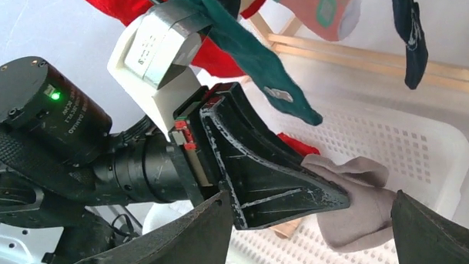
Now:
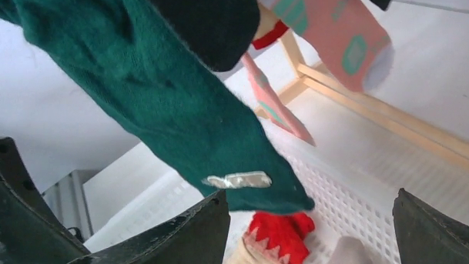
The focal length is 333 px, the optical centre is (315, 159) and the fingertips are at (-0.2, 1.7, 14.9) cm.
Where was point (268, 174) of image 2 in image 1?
[290, 94]
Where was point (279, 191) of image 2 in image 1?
[298, 107]
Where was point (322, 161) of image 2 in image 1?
[311, 98]
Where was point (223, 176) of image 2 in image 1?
[271, 89]
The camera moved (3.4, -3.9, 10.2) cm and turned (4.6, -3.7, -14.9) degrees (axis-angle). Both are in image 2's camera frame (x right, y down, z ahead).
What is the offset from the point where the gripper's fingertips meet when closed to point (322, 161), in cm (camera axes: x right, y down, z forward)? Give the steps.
In image 1: (311, 98)
Lens distortion: small
Without the rotation = (311, 98) rotated by (-4.6, 3.7, 14.9) degrees = (344, 129)
Shift in y = 129 - 161 = -32 px
Pixels from centre = 129 - 159 = -30 px
Depth = (focal length · move down - pixels from centre · move ahead) / shift = (333 · (-3.9) - (-30) · 10.2) / (-32) = (-1298.7 - (-306)) / (-32) = -992.7 / (-32) = 31.0 cm
Right of the camera = (x - centre x) · depth / focal length = (322 - 315) · 31.0 / 333 = 0.7 cm
Down from the camera = (y - centre y) · depth / focal length = (161 - 159) · 31.0 / 333 = 0.2 cm
From the fingertips = (right, down, depth) - fingertips = (0.7, 0.2, 31.0) - (-0.2, 1.7, 14.9) = (0.9, -1.5, 16.1) cm
Would the fingertips close on that exact spot? no
